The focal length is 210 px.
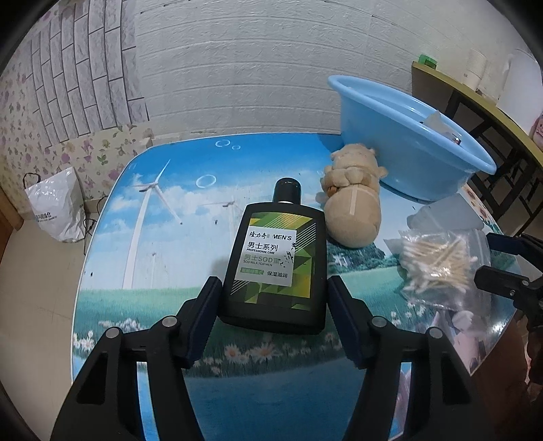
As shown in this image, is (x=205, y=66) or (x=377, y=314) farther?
(x=205, y=66)

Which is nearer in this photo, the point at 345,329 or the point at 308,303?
the point at 345,329

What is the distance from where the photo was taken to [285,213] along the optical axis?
0.476 ft

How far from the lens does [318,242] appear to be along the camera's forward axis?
0.132 meters

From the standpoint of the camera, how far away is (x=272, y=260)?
0.122 m

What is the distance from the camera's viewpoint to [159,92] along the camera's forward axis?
0.487 m

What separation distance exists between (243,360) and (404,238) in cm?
14.2

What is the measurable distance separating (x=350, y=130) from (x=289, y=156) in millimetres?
80

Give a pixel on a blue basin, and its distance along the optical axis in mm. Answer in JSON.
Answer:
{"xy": [400, 135], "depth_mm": 149}

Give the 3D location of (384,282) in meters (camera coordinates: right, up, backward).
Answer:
(0.087, -0.043, -0.142)

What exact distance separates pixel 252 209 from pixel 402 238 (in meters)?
0.118

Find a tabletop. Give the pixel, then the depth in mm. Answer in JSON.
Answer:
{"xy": [163, 237], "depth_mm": 157}

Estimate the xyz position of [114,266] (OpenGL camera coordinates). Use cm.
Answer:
(-13.1, -3.3, -13.4)

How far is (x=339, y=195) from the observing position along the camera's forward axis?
5.62 inches

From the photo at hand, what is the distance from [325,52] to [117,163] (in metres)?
0.866

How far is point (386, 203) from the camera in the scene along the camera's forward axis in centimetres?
20.1

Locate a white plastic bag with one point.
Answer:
(56,207)

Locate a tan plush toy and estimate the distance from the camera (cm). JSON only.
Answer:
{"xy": [353, 200], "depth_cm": 13.6}

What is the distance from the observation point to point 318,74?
504 millimetres

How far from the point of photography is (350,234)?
140 mm

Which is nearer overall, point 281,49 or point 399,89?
point 281,49

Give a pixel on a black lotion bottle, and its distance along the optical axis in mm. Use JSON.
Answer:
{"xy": [277, 263], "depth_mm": 121}
